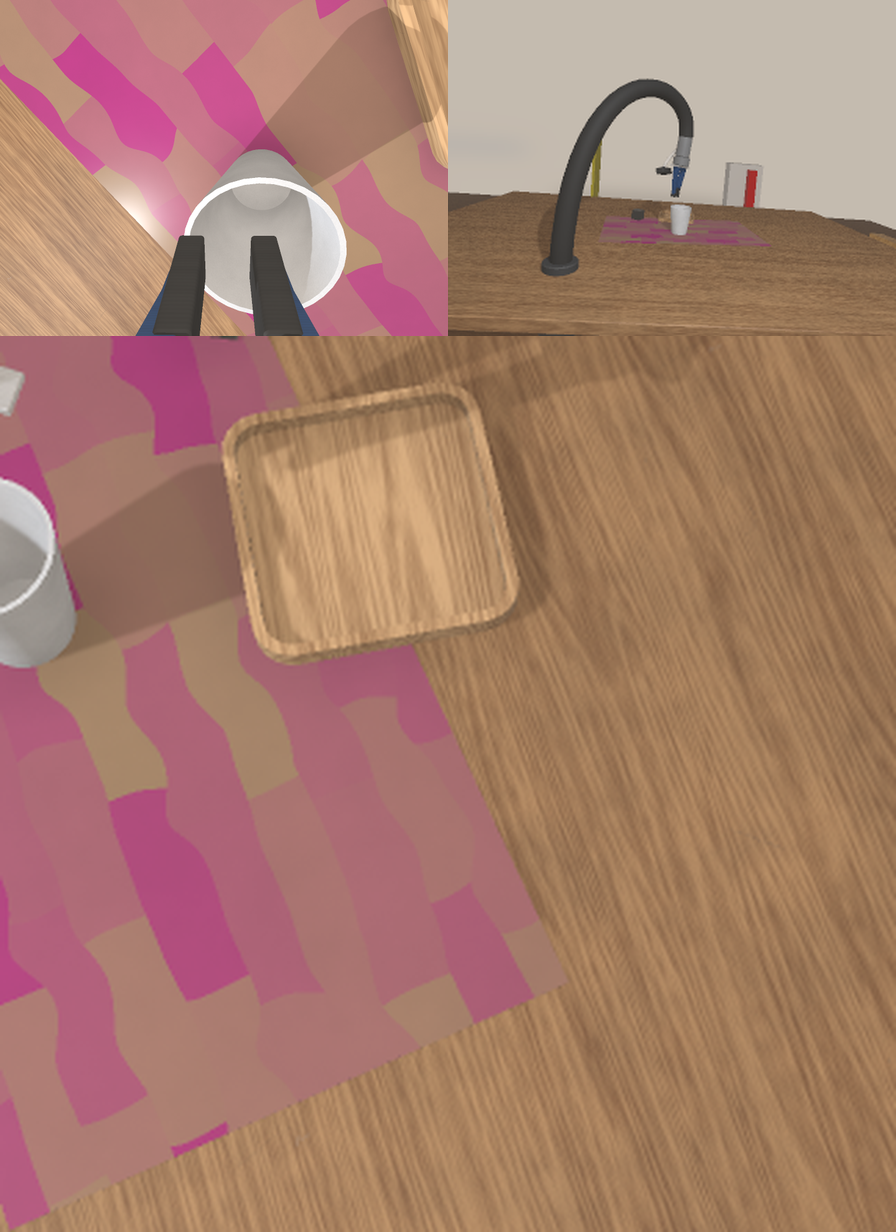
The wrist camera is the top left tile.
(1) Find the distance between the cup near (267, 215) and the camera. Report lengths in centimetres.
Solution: roughly 23 centimetres
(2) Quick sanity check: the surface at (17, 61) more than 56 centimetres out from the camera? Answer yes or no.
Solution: no
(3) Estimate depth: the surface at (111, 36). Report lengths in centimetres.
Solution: roughly 21 centimetres
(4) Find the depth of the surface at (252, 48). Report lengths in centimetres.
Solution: roughly 20 centimetres
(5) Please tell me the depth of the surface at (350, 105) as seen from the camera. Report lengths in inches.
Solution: roughly 8 inches
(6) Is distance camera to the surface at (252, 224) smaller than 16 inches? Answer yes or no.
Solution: yes
